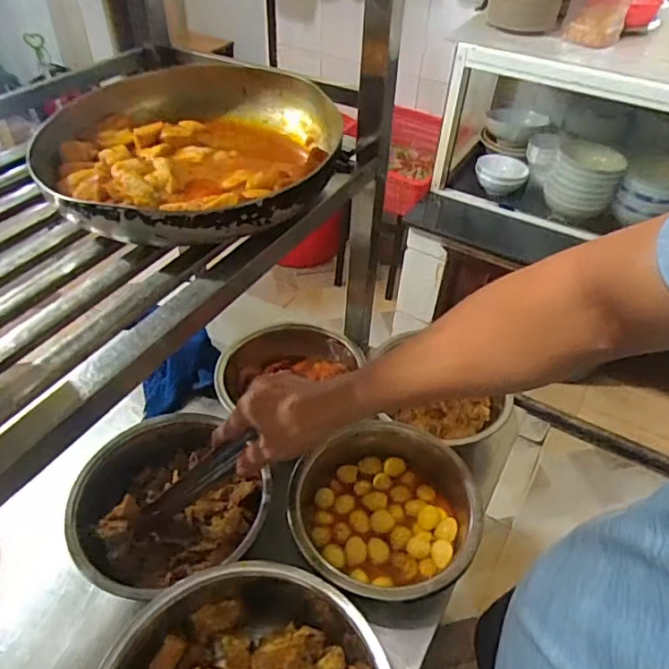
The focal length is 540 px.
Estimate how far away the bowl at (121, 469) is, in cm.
57.1
